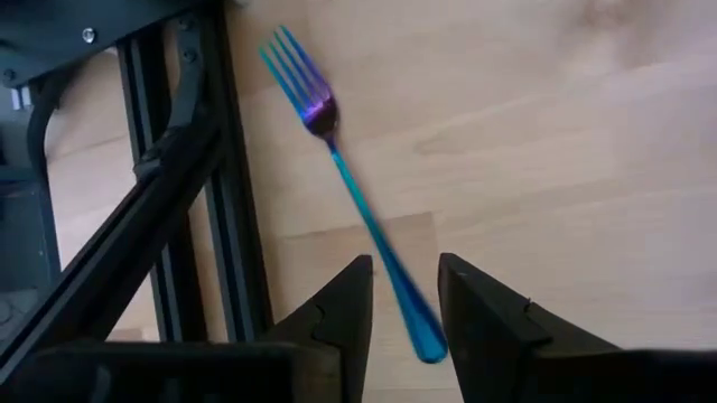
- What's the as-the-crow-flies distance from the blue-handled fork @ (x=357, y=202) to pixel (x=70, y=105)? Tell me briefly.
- A straight line from the blue-handled fork @ (x=357, y=202) to pixel (x=70, y=105) would be 24.8 cm long.
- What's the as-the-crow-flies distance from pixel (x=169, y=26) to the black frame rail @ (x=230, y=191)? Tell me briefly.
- A straight line from pixel (x=169, y=26) to the black frame rail @ (x=230, y=191) would be 12.9 cm long.
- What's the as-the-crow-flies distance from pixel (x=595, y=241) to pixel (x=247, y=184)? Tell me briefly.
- A straight line from pixel (x=595, y=241) to pixel (x=247, y=184) would be 19.6 cm long.
